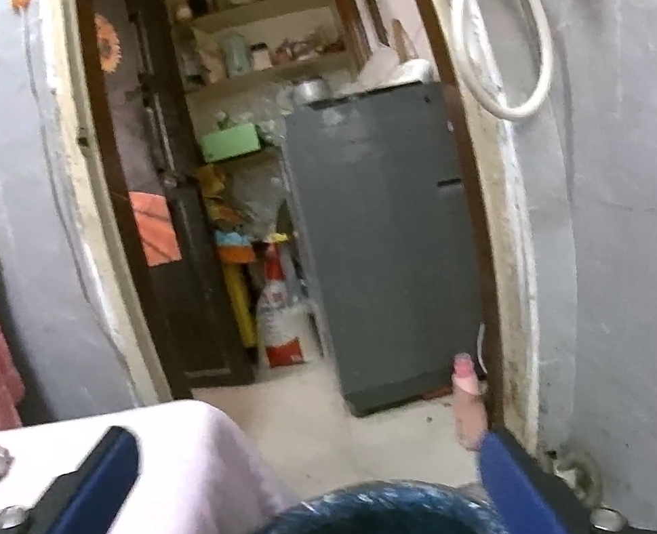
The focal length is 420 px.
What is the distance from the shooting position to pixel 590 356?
657mm

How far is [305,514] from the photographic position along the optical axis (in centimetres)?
34.9

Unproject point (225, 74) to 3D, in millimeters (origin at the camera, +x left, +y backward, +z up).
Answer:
(469, -1785, 923)

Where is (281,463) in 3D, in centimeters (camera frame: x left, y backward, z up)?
(12.2, -101.2, -51.9)

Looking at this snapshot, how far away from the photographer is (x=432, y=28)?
69.8 cm

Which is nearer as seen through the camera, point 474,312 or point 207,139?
point 474,312

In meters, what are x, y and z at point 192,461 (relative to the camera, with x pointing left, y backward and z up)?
(0.107, -0.291, -0.153)

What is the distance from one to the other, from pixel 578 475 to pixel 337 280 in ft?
2.398

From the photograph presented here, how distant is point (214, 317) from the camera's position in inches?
58.30

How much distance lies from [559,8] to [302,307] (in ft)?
4.433

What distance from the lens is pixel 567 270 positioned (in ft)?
2.226

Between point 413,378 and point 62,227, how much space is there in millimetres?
951

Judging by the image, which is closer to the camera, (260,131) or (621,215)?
(621,215)

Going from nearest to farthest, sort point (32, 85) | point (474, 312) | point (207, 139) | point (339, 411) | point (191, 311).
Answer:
1. point (32, 85)
2. point (474, 312)
3. point (339, 411)
4. point (191, 311)
5. point (207, 139)

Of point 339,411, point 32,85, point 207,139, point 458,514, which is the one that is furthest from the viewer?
point 207,139

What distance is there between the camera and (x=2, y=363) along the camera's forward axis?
56.8cm

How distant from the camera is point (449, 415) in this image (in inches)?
41.29

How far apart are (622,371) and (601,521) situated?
673 mm

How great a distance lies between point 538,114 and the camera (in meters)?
0.627

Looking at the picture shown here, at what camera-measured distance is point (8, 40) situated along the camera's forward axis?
549mm

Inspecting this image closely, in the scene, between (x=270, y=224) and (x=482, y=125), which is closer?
(x=482, y=125)

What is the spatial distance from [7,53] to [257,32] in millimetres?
1481

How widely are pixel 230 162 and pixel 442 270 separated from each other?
3.659 ft
